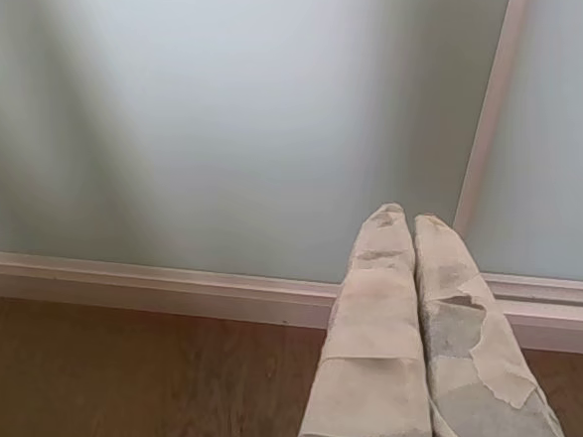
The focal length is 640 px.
**Question:** How much distance separates the camera from the spot at pixel (535, 35)?
**Answer:** 20.1 in.

**Question:** The spot at pixel (23, 238) — depth?
**Answer:** 32.4 in.

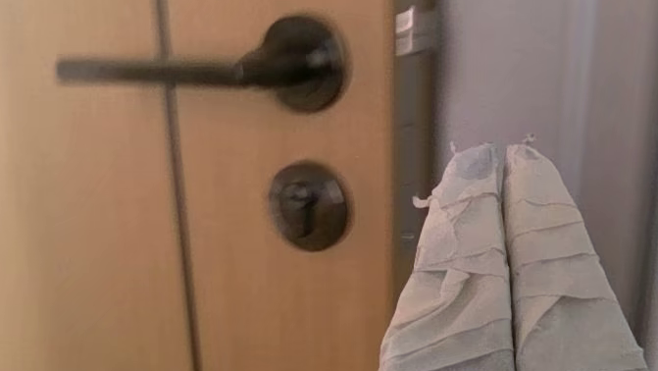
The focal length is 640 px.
**Question:** How much distance separates the camera from the spot at pixel (532, 18)?
**Answer:** 13.7 in.

**Question:** The spot at pixel (181, 41) — depth?
**Answer:** 15.1 in.

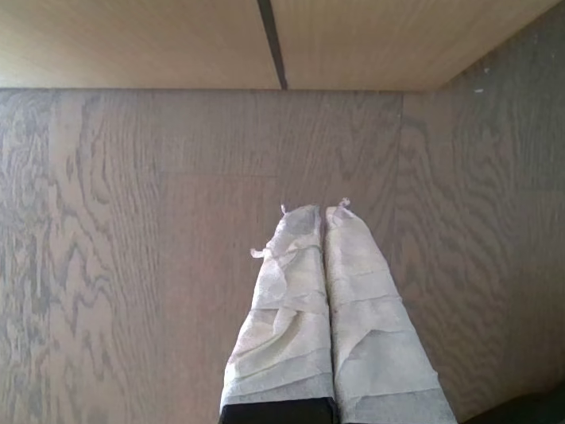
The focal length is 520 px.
**Question:** How much distance separates the camera from the spot at pixel (553, 234)?
**Answer:** 22.3 in.

**Question:** The spot at pixel (46, 241) — depth?
**Answer:** 23.1 in.

